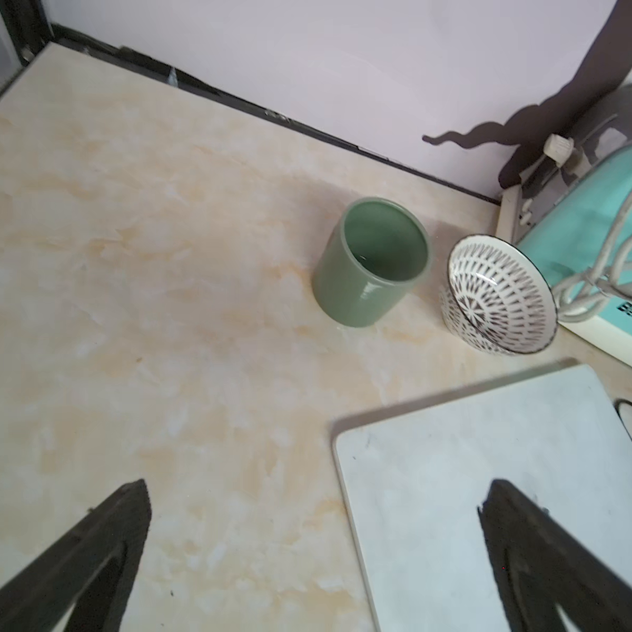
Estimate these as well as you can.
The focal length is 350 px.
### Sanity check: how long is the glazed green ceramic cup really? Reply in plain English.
Roughly 10.5 centimetres at its longest.

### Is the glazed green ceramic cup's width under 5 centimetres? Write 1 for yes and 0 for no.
0

